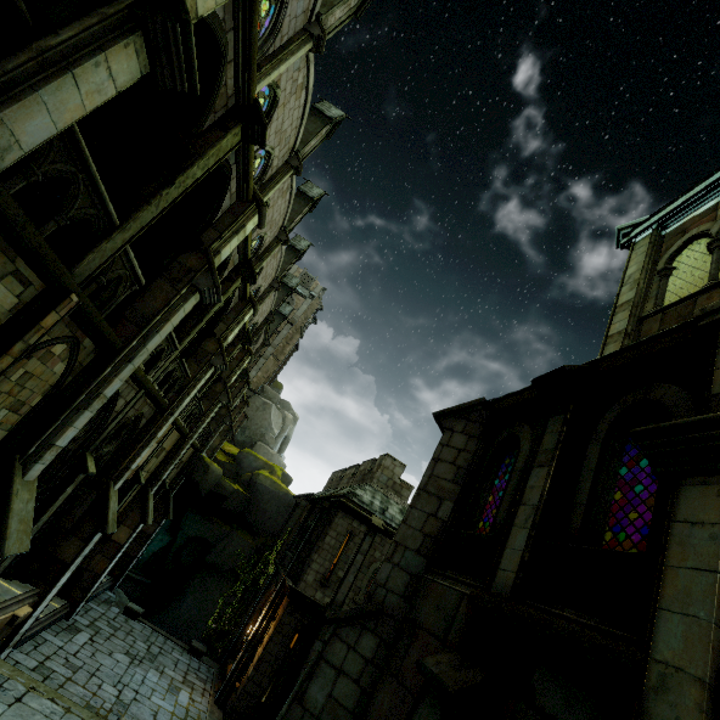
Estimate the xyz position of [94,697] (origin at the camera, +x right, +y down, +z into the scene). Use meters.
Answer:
(-8.82, 11.19, 12.50)

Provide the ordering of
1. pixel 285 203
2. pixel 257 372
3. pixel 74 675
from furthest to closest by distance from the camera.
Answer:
pixel 257 372 → pixel 285 203 → pixel 74 675

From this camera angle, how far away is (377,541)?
18.6 meters

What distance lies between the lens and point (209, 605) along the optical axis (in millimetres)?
24728

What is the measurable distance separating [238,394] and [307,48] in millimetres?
19748

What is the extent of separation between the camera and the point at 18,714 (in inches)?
288

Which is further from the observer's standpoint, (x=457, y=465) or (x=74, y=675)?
(x=74, y=675)

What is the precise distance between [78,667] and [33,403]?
12.3 meters

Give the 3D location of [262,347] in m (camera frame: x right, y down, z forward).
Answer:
(-10.45, -1.28, 41.08)

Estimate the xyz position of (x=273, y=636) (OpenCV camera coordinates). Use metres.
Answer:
(-3.78, 11.96, 16.47)

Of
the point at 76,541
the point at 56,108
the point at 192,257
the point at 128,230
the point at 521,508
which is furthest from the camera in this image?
the point at 76,541

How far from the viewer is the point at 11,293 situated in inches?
218

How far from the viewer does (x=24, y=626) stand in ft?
36.9

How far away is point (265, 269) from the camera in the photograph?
27.3 meters

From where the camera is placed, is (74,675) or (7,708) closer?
(7,708)

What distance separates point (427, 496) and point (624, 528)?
3.90 metres

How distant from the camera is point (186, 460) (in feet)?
80.1

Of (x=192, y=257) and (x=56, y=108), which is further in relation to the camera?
(x=192, y=257)

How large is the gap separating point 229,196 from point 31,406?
6.73 meters

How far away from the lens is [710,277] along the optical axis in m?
6.71

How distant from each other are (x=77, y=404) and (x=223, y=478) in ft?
69.2

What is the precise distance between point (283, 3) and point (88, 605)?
85.3 ft

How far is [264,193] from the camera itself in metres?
18.7
